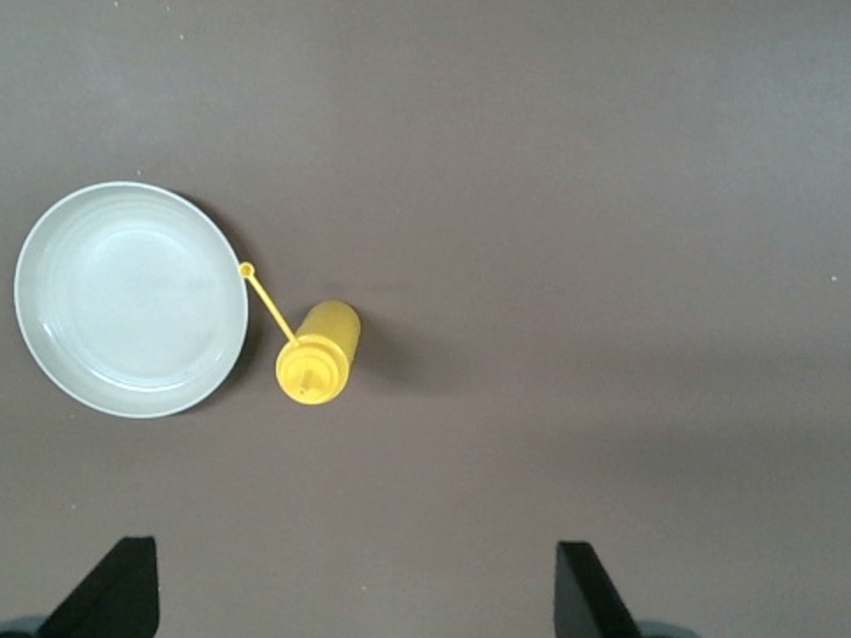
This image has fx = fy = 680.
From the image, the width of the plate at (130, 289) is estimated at 19.6 centimetres.
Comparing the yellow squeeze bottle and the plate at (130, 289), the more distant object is the plate.
